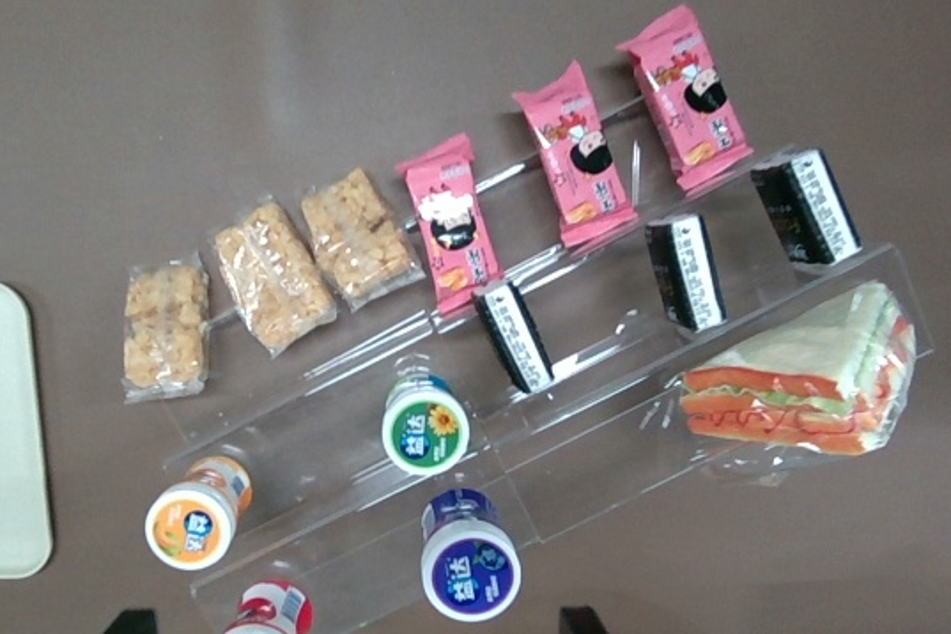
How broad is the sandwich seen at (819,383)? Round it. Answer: 12 centimetres
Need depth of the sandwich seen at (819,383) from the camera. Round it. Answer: 35 centimetres
